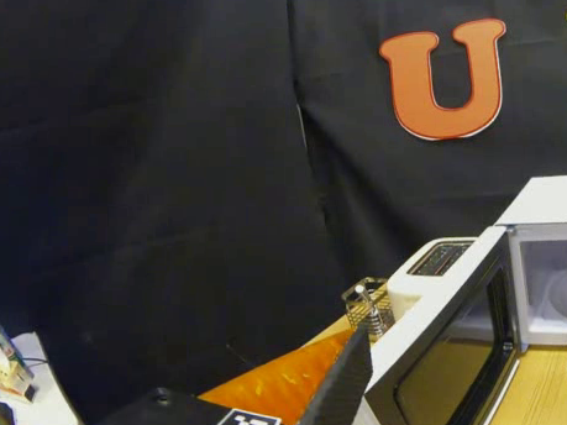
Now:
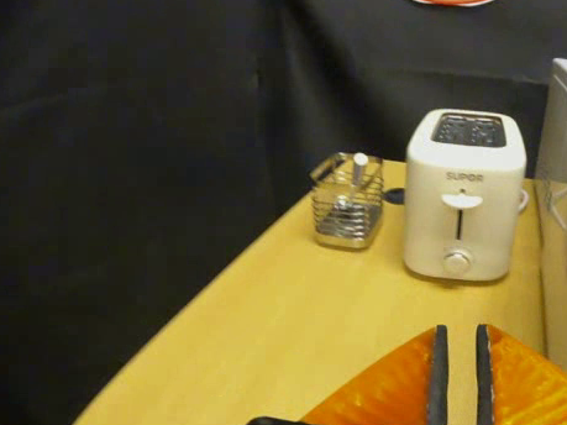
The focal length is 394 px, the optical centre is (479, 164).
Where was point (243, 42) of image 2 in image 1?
[305, 188]
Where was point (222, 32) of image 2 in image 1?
[287, 183]
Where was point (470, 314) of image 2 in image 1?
hidden
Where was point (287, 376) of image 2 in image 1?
hidden
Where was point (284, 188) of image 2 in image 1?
hidden
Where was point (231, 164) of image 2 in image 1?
[315, 279]
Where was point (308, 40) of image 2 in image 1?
[355, 179]
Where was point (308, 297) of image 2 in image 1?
hidden
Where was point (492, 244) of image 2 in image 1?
hidden
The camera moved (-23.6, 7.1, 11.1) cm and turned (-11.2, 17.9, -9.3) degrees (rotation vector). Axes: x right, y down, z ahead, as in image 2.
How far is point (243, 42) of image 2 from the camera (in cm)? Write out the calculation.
Same point in image 1: (305, 188)
Lens distortion: too large to triangulate
Depth ≈ 60.5 cm
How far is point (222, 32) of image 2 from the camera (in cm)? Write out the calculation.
Same point in image 1: (287, 183)
Lens distortion: too large to triangulate
Depth ≈ 55.9 cm
